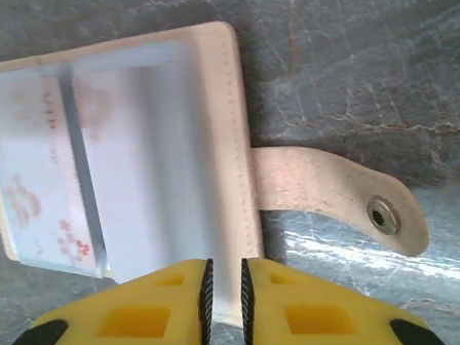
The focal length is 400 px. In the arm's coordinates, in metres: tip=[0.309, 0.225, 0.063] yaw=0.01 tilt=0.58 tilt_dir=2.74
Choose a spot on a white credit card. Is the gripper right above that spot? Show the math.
White credit card: at (24, 118)
Where the gripper would land: (296, 206)
Error right in the image ≈ -0.125 m
Error up in the image ≈ 0.018 m
Image right, in the arm's axes = (cos(yaw), sin(yaw)) = (cos(0.01), sin(0.01)) = (1.000, 0.010)
Image up, in the arm's axes = (-sin(yaw), cos(yaw)) = (-0.010, 1.000)
Move = error right * image right + error up * image up = -0.125 * (1.000, 0.010) + 0.018 * (-0.010, 1.000) = (-0.125, 0.017) m
Target = tip + move = (0.309, 0.225) + (-0.125, 0.017) = (0.184, 0.242) m
Distance to move = sqrt((-0.125)^2 + 0.017^2) = 0.126 m
Lined up (within 0.02 m)? 0.126 >= 0.02, so no
